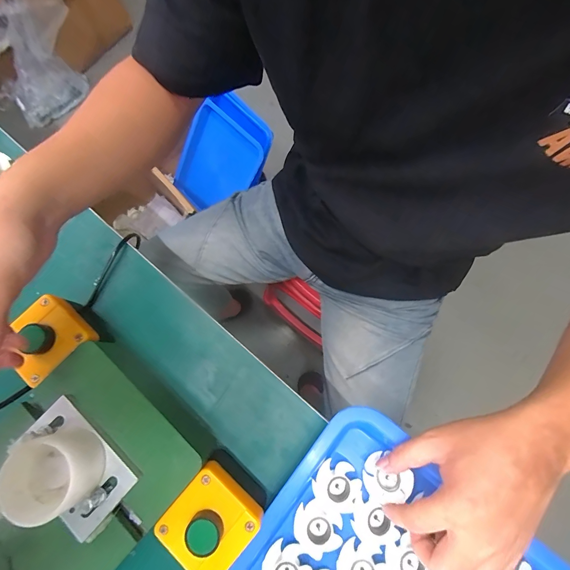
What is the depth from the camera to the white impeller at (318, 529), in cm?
28.8
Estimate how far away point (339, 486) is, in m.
0.296
